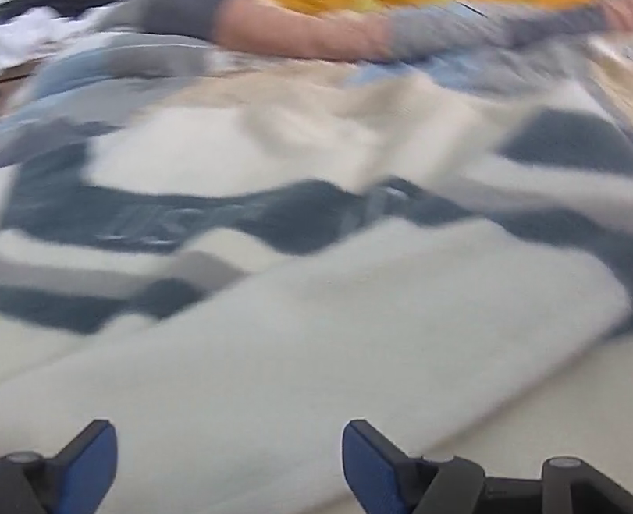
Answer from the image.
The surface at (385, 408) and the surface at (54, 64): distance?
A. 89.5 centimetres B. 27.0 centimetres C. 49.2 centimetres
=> A
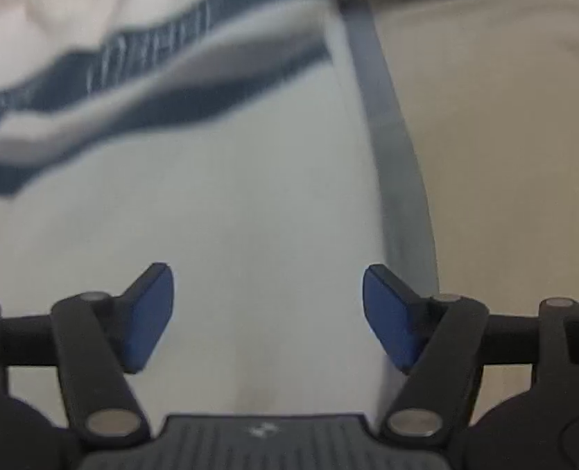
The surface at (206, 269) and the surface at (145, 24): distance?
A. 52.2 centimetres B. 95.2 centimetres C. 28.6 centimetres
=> C
